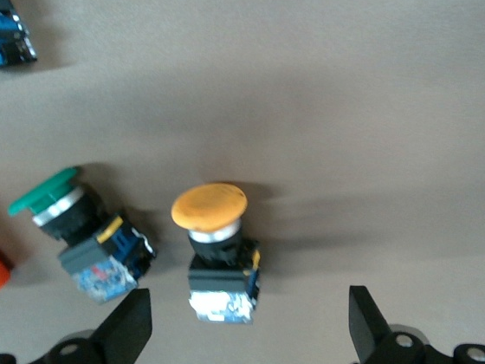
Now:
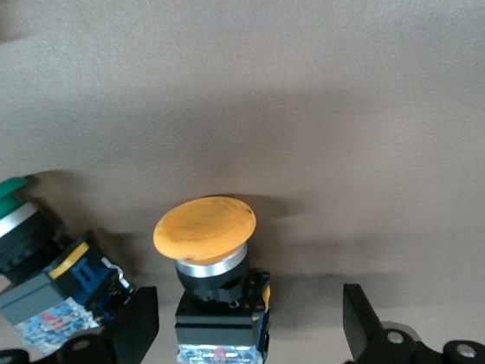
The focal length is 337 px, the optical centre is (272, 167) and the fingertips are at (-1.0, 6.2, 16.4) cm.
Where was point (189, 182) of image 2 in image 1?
[197, 172]
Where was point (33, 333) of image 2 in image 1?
[85, 282]
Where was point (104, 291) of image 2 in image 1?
[135, 253]
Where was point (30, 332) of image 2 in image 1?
[83, 282]
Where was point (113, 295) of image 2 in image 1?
[141, 257]
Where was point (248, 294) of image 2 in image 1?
[241, 256]
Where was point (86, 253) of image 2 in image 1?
[121, 225]
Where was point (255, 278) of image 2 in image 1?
[248, 245]
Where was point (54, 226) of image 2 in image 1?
[96, 204]
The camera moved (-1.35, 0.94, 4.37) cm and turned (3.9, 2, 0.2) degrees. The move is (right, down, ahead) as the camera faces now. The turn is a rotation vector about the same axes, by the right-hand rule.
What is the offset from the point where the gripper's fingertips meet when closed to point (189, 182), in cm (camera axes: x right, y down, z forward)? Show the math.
Same point in image 1: (197, 172)
Lens distortion: small
Without the rotation = (197, 172) rotated by (-3.9, -2, -0.2) degrees = (184, 195)
Shift in y = 195 − 182 = 13 px
Pixels from centre = 195 − 167 = 28 px
Depth = (focal length × move down − pixels from centre × move ahead) ÷ shift = (337 × 0.94 − 28 × 4.37) ÷ 13 = (316.78 − 122.36) ÷ 13 = 194.42 ÷ 13 = 15.0 cm
Right of the camera = (x − centre x) × depth ÷ focal length = (189 − 272) × 15.0 ÷ 337 = -3.7 cm
Down from the camera = (y − centre y) × depth ÷ focal length = (182 − 167) × 15.0 ÷ 337 = 0.7 cm
Offset = (right, down, depth) − fingertips = (-3.7, 0.7, 15.0) − (-1.0, 6.2, 16.4) = (-2.7, -5.5, -1.4) cm
Between the fingers? no
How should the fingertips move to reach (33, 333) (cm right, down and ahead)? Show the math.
Same point in image 1: (85, 282)
Lens distortion: small
Without the rotation = (85, 282) rotated by (-3.9, -2, -0.2) degrees = (64, 312)
Shift in x = 64 − 33 = 31 px
Pixels from centre = 64 − 272 = -208 px
Depth = (focal length × move right − pixels from centre × move ahead) ÷ shift = (337 × (-1.35) − (-208) × 4.37) ÷ 31 = (-454.95 − (-908.96)) ÷ 31 = 454.01 ÷ 31 = 14.6 cm
Right of the camera ≈ -10.5 cm
Down from the camera ≈ 7.3 cm
Offset = (right, down, depth) − fingertips = (-10.5, 7.3, 14.6) − (-1.0, 6.2, 16.4) = (-9.5, 1.1, -1.8) cm
Between the fingers? no
